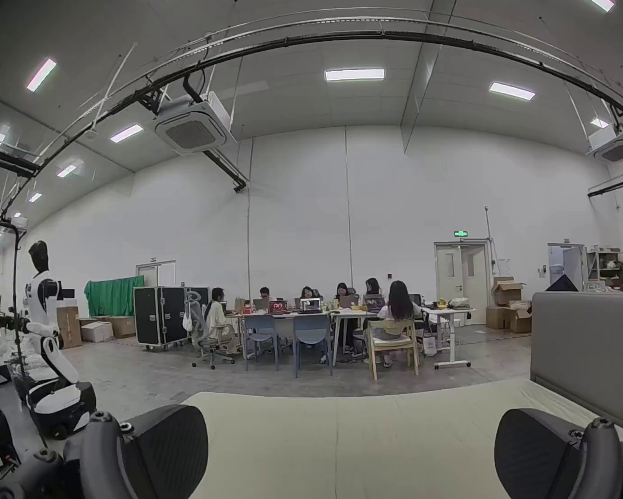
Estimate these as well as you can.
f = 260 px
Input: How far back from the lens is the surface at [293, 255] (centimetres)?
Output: 630.0 cm.
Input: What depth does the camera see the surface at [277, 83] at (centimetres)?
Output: 500.5 cm.
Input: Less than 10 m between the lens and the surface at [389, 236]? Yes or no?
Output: Yes.
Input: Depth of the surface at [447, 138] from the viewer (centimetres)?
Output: 612.6 cm.
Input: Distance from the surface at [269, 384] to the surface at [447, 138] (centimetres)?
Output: 720.3 cm.
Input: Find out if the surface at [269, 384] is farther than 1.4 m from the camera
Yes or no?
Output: Yes.
